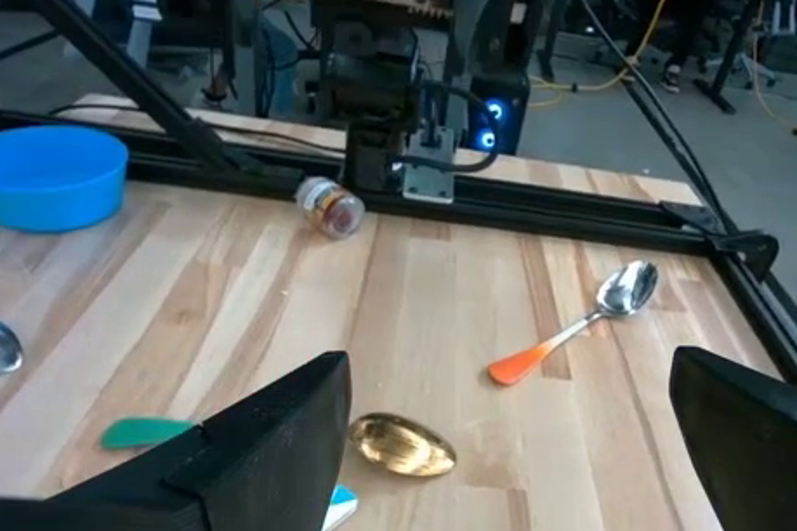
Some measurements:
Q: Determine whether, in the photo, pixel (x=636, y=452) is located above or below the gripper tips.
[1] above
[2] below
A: 2
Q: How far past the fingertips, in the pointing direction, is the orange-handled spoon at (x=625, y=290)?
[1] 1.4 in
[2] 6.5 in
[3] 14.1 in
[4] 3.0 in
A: 3
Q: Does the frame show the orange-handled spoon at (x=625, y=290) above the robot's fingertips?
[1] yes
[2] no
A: 1
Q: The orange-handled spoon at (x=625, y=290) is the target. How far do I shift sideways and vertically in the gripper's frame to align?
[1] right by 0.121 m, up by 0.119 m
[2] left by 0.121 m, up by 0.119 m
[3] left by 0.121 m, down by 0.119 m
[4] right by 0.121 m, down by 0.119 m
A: 4
